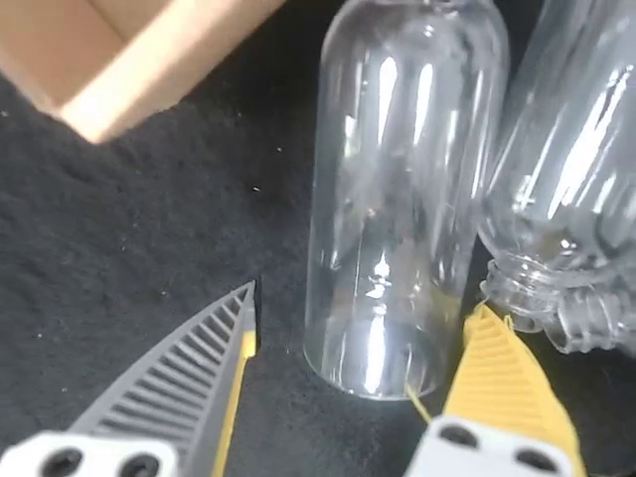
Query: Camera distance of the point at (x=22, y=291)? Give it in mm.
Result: 157mm
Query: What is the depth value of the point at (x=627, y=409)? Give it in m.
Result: 0.161m
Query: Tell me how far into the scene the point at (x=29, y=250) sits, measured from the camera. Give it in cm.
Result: 15.2cm
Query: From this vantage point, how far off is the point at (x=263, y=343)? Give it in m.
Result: 0.161m
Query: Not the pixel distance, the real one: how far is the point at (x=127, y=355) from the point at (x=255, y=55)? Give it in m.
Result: 0.113m
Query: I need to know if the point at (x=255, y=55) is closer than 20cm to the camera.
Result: Yes
